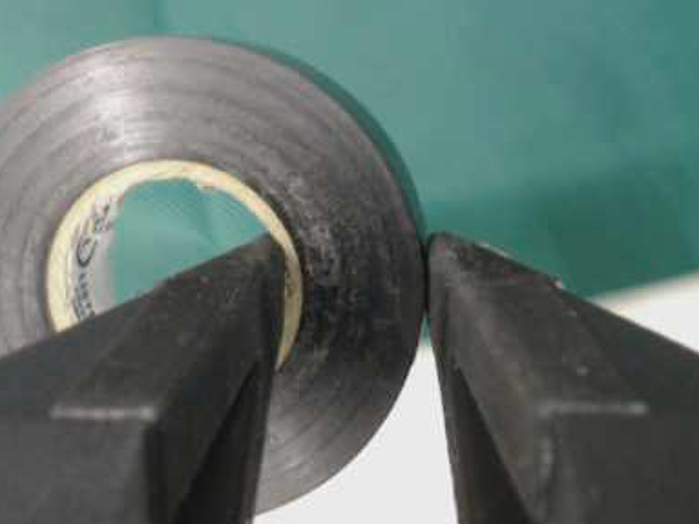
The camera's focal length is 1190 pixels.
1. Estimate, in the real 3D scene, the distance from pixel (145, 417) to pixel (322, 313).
Best guess: 65 mm.
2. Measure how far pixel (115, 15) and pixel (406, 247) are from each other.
That's roughly 153 mm.
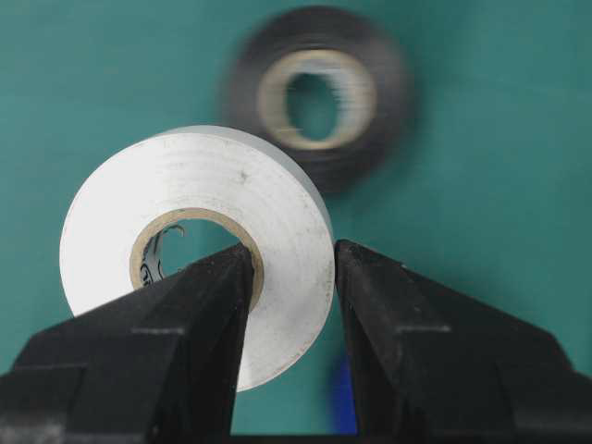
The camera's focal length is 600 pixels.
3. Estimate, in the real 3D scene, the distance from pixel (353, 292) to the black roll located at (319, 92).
Best guess: 133 mm.
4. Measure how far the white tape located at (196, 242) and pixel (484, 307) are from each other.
That's roughly 148 mm.
